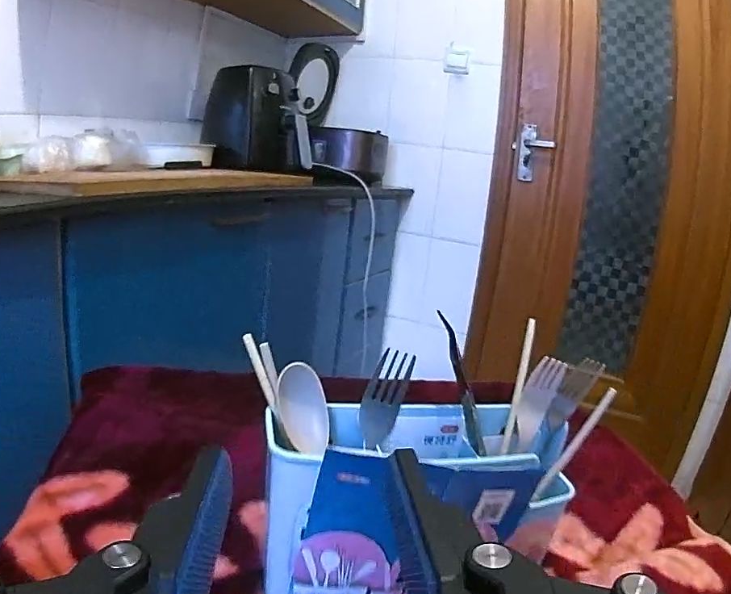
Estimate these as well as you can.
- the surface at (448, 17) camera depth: 1.44 m
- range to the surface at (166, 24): 1.14 m
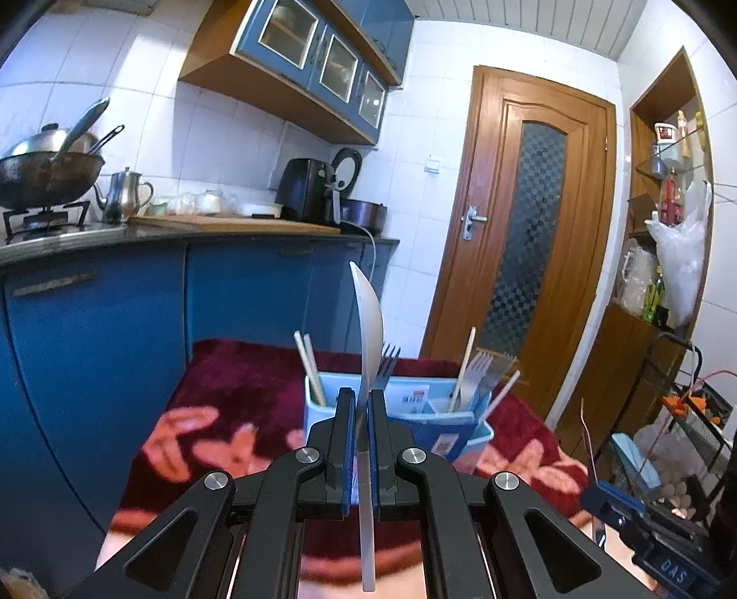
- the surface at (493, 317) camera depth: 1.46 m
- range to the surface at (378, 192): 1.60 m
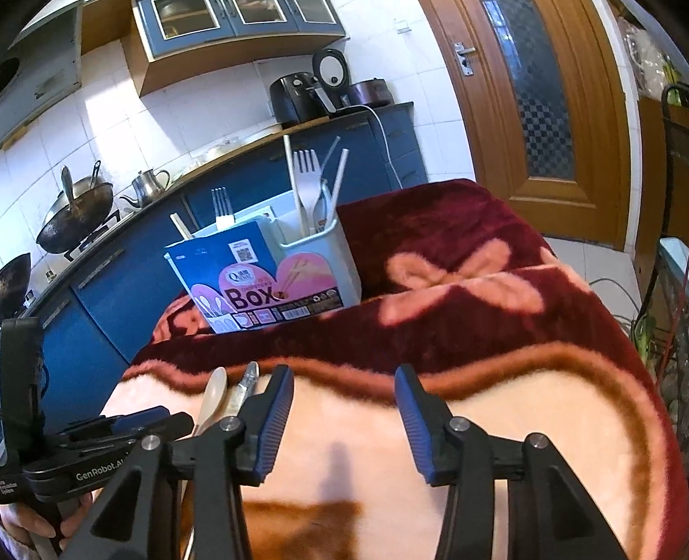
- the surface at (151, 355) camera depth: 0.32 m
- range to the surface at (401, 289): 0.29 m
